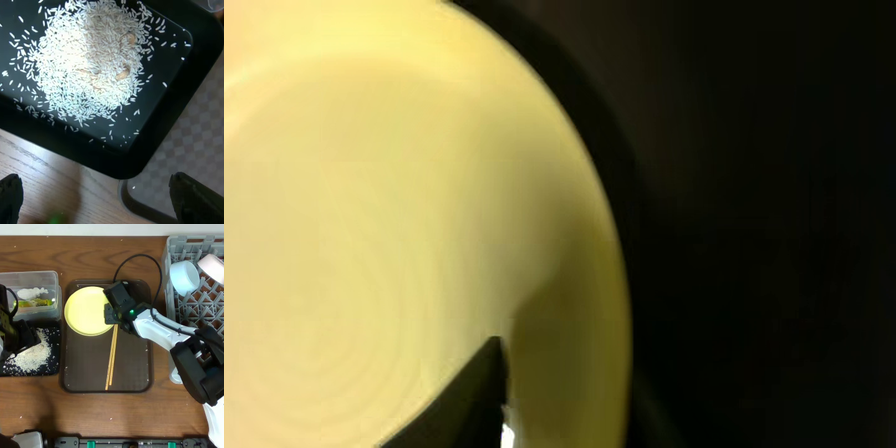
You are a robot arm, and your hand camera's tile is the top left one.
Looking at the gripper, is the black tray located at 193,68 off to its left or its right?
right
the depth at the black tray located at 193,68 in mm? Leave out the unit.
217
